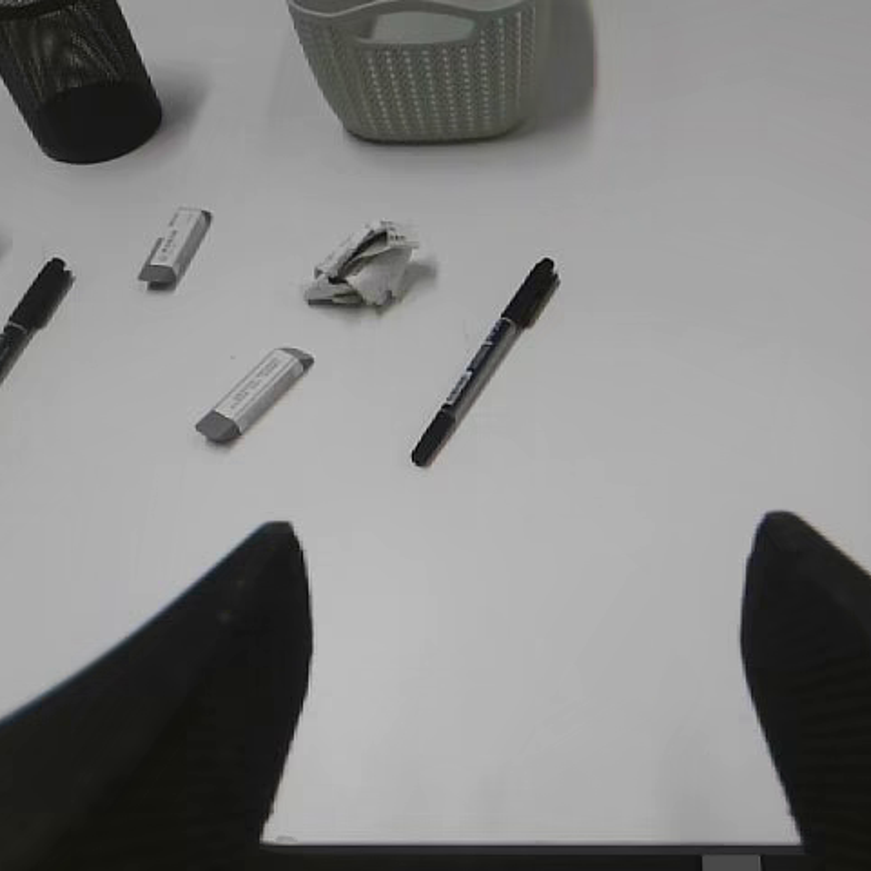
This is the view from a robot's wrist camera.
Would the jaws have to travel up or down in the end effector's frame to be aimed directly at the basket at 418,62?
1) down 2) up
2) up
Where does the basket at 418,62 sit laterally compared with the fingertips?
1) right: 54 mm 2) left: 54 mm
2) left: 54 mm
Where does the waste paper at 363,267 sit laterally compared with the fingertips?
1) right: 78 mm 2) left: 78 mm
2) left: 78 mm
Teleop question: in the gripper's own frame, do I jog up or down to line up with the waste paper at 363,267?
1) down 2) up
1) down
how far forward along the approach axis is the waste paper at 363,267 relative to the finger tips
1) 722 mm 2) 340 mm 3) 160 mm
2) 340 mm
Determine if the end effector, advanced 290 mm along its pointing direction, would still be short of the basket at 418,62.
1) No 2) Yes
2) Yes
